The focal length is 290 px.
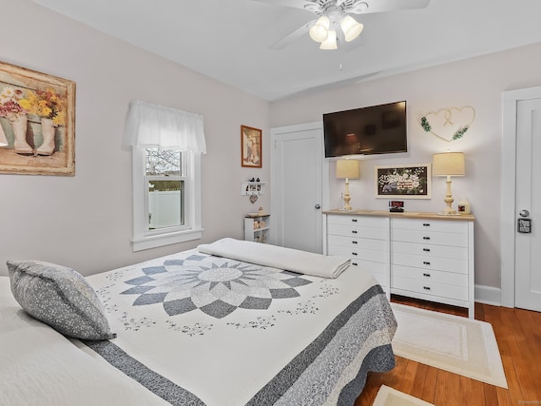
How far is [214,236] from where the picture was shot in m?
3.63

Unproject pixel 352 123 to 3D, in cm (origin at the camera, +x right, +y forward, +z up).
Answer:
(102, 371, 100)

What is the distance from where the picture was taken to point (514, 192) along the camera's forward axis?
9.86ft

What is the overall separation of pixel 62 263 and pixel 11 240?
0.37 m

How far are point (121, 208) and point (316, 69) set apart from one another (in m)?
2.57

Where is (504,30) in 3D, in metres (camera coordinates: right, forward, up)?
(2.06, 2.64, 1.51)

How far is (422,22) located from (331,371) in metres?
2.70

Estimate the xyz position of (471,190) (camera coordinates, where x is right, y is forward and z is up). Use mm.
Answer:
(2153, 3218, 131)

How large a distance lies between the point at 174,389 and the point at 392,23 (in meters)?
2.89

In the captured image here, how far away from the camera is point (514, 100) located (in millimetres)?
2963

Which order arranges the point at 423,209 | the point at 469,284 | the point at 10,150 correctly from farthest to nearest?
the point at 423,209
the point at 469,284
the point at 10,150

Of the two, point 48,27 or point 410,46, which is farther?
point 410,46

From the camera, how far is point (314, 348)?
1.23m

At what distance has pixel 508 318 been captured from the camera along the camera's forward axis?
9.27 feet

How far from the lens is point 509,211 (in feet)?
9.92

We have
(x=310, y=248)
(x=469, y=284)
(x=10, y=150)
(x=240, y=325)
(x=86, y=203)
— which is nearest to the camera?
(x=240, y=325)

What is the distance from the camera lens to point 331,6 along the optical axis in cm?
197

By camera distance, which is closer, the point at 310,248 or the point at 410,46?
the point at 410,46

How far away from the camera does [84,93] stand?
2355mm

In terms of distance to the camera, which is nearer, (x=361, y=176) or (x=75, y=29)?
(x=75, y=29)

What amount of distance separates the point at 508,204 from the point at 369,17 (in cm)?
229

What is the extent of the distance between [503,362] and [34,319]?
2.79 metres

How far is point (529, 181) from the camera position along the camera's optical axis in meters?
2.95
